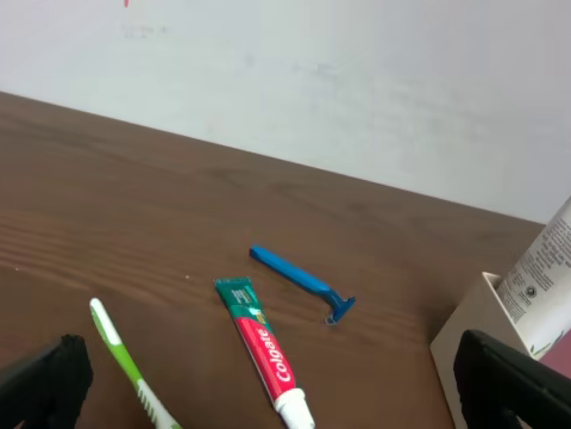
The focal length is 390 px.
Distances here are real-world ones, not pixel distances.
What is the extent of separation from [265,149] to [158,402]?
44.0 centimetres

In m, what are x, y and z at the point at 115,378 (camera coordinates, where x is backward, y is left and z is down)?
(-0.247, 0.112, 0.108)

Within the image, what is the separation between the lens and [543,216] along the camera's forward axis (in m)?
0.682

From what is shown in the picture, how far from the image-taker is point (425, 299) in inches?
16.39

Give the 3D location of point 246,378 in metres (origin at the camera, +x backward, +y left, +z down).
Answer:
(-0.276, 0.028, 0.118)

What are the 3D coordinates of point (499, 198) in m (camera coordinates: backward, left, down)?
(-0.663, -0.355, -0.027)

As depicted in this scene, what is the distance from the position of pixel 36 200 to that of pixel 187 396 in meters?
0.258

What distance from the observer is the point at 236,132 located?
0.597m

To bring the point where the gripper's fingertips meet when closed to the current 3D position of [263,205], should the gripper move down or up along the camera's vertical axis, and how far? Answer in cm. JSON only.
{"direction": "up", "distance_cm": 4.5}

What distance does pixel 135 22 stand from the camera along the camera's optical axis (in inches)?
20.10

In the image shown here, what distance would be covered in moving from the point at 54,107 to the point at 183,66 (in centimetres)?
20.8

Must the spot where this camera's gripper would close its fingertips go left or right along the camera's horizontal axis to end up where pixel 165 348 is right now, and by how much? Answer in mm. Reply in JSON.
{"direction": "left", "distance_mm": 81}

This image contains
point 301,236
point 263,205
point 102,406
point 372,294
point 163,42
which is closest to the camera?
point 102,406

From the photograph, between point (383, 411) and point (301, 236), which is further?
point (301, 236)

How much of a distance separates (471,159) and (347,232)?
0.905ft

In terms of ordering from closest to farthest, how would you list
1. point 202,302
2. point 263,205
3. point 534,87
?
point 202,302 < point 263,205 < point 534,87

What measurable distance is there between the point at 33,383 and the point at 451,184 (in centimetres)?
66.4

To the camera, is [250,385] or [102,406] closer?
[102,406]

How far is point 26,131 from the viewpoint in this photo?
0.479 m

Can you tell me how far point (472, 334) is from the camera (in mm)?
92

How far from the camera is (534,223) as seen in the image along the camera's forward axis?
0.688 meters

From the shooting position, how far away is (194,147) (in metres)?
0.573

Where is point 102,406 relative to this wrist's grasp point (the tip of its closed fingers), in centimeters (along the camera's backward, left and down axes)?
(-13.4, 10.6, 8.4)

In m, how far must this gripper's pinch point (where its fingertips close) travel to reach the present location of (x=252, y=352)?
0.204

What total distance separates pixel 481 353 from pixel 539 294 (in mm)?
217

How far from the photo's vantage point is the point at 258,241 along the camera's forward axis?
1.382 ft

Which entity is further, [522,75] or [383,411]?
[522,75]
